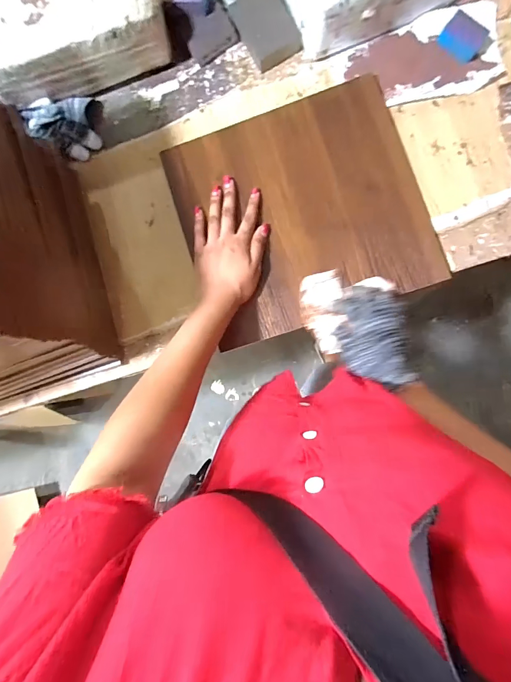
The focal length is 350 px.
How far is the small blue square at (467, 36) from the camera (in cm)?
48.9
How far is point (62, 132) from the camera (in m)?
0.533
